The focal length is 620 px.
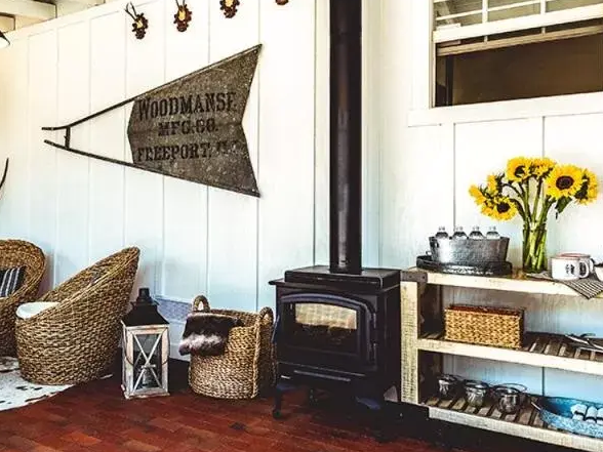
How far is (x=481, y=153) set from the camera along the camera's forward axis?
3.52 m

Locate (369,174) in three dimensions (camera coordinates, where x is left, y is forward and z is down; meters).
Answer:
(-0.39, 3.85, -0.31)

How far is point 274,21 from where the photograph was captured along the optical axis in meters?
4.12

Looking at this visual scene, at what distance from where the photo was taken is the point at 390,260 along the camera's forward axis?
3.80m

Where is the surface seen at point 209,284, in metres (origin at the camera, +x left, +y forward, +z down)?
(0.67, 4.44, 0.42)

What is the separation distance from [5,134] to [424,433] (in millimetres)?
4504

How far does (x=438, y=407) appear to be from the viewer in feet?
10.6

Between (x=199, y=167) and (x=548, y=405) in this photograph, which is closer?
(x=548, y=405)

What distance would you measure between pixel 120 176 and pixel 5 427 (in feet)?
7.39

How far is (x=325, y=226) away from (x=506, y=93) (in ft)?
4.15

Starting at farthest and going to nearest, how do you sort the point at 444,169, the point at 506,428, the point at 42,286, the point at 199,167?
the point at 42,286, the point at 199,167, the point at 444,169, the point at 506,428

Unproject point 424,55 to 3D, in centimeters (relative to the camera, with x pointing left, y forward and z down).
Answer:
(-68, 367, -97)

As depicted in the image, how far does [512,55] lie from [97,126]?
314 cm

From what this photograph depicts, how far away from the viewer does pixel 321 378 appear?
333cm

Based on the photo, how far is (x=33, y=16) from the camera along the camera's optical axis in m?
5.31

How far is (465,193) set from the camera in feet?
11.7

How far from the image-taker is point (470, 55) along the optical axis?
3655 mm

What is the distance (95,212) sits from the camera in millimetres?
5016

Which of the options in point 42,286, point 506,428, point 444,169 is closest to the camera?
point 506,428

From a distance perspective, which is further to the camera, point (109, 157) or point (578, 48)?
point (109, 157)

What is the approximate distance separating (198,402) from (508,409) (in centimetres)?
171

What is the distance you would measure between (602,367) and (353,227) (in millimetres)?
1278

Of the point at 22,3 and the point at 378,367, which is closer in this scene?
the point at 378,367
